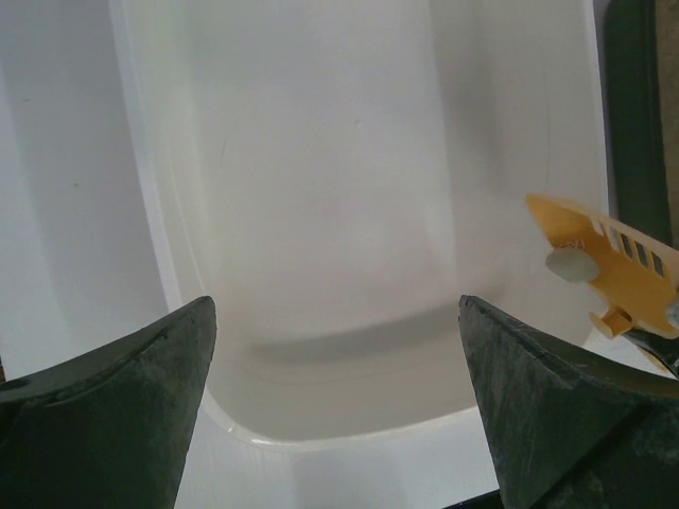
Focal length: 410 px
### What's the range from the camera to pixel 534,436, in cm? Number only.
9.2

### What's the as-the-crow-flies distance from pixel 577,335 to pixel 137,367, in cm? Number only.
33.7

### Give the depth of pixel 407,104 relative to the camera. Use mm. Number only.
370

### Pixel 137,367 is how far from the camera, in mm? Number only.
92

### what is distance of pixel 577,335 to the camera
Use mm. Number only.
330

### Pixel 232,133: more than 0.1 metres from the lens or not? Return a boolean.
True

